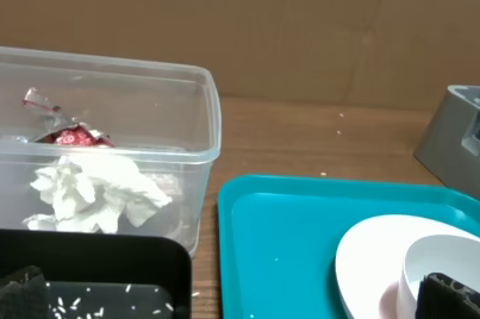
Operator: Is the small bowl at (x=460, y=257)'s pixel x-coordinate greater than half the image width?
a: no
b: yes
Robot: b
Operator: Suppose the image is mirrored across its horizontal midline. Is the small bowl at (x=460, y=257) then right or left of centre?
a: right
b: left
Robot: a
